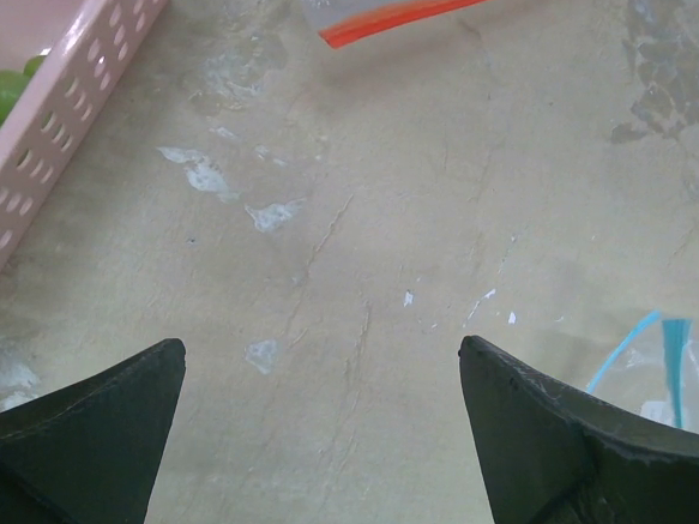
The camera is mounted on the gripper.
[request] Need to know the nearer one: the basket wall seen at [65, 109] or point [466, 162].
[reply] basket wall seen at [65, 109]
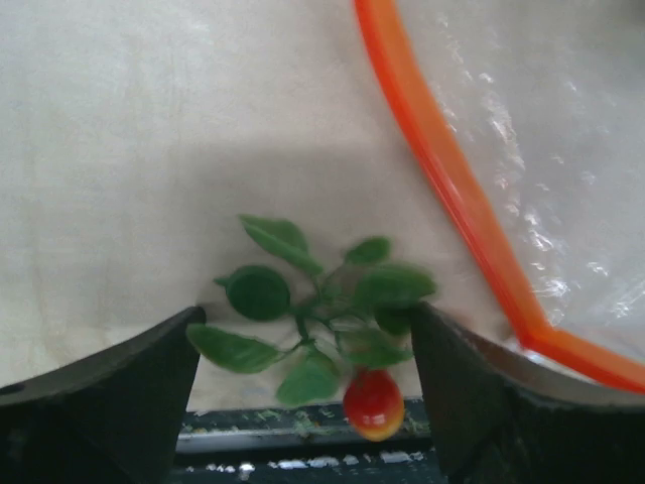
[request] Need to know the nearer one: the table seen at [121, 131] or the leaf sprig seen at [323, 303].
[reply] table
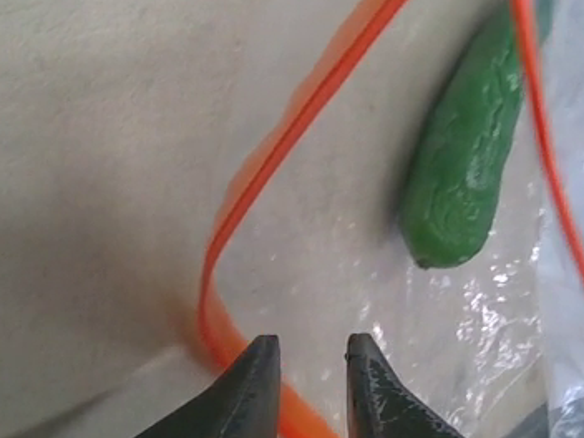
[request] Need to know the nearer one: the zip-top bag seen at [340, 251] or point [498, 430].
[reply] zip-top bag seen at [340, 251]
